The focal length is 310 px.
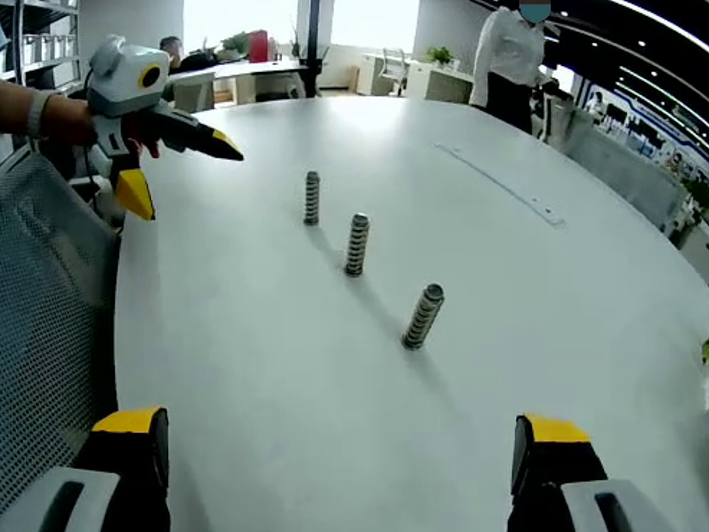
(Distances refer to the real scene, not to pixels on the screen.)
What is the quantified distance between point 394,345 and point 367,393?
0.149ft

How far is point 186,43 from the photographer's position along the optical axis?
279.7 centimetres

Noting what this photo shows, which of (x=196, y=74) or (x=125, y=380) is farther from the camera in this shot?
(x=196, y=74)

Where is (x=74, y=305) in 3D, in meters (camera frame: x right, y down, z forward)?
(-0.247, 0.034, 0.184)

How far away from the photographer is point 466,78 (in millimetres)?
2820

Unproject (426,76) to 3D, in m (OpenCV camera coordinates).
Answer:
(0.886, -2.227, 3.047)

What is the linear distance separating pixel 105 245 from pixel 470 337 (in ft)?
1.258

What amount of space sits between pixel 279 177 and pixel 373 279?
8.66 inches

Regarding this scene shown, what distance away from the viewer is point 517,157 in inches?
25.41

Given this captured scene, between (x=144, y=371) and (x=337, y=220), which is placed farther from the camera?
(x=337, y=220)

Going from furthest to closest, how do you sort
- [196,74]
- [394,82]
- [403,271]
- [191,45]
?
[394,82] → [191,45] → [196,74] → [403,271]

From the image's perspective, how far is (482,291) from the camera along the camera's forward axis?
281 mm

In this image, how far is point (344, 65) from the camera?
388.8cm

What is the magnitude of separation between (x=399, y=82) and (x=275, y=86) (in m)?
1.873

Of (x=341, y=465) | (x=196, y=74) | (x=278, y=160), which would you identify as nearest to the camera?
(x=341, y=465)

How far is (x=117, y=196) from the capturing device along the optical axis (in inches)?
7.56

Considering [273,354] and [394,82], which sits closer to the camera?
[273,354]

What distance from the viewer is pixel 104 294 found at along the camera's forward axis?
0.230 metres

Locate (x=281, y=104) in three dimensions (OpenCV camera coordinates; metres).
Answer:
(-0.193, -0.444, 0.734)

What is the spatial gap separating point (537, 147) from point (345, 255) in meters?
0.866

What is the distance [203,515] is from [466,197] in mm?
466

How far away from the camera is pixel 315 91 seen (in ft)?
3.204

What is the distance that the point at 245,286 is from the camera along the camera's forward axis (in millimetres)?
248
